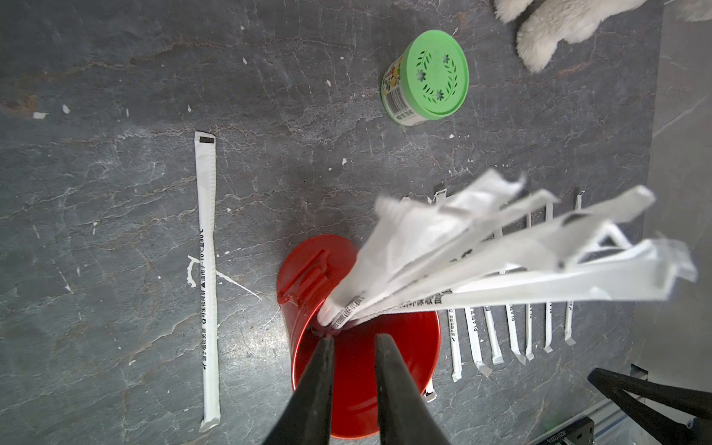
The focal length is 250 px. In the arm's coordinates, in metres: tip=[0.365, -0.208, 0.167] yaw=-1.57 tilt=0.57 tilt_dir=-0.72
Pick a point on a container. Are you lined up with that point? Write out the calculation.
Container: at (307, 274)
Where the gripper would land: (326, 311)
Offset right in the picture ≈ -0.004 m
Offset up in the picture ≈ 0.011 m
Picture right, in the arm's axes = (cos(yaw), sin(yaw)) = (cos(-1.57), sin(-1.57)) = (0.001, -1.000)
Picture up, in the arm's axes = (-sin(yaw), cos(yaw)) = (1.000, 0.001)
Move = offset right × picture right + offset up × picture up = -0.004 × (0.001, -1.000) + 0.011 × (1.000, 0.001) = (0.011, 0.004) m
New position = tip + move = (0.365, -0.208) + (0.011, 0.004) = (0.376, -0.204) m
Distance to move = √(0.011² + 0.004²) = 0.012 m
Lined up (within 0.02 m)? 0.012 < 0.02, so yes
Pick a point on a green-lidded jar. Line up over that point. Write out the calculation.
Green-lidded jar: at (426, 79)
Where the gripper would land: (326, 311)
Offset right in the picture ≈ 0.107 m
Offset up in the picture ≈ 0.152 m
Picture right, in the arm's axes = (cos(yaw), sin(yaw)) = (cos(-1.57), sin(-1.57)) = (0.001, -1.000)
Picture up, in the arm's axes = (-sin(yaw), cos(yaw)) = (1.000, 0.001)
Move = offset right × picture right + offset up × picture up = 0.107 × (0.001, -1.000) + 0.152 × (1.000, 0.001) = (0.152, -0.107) m
New position = tip + move = (0.365, -0.208) + (0.152, -0.107) = (0.517, -0.315) m
Distance to move = √(0.152² + (-0.107)²) = 0.186 m
Lined up before moving (within 0.02 m)? 0.186 ≥ 0.02, so no
